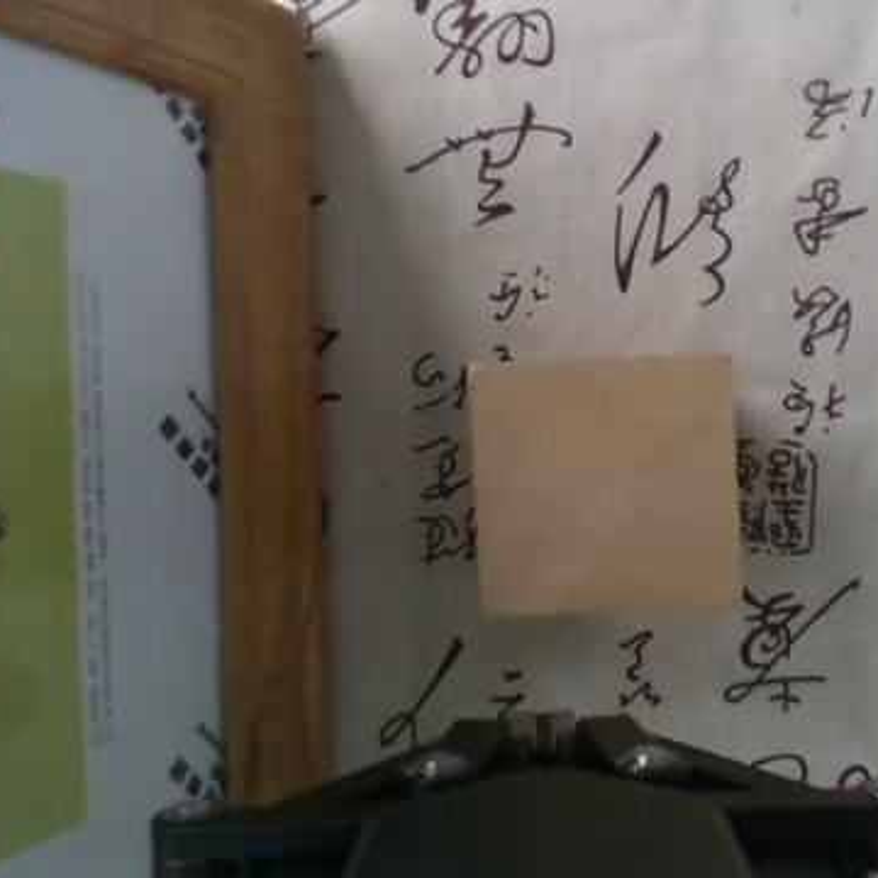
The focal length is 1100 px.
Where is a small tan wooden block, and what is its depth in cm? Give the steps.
Pixel: (608, 513)
Edge pixels: (476, 491), (734, 480)
Span in pixels = √((734 − 476)² + (491 − 480)²) = 258 px
Actual span ≈ 6.2 cm
Distance = focal length × actual span ÷ span in pixels = 1100 × 6.2 ÷ 258 = 26.4 cm
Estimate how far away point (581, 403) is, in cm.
26.1
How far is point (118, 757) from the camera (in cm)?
26.0
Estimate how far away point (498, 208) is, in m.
0.32
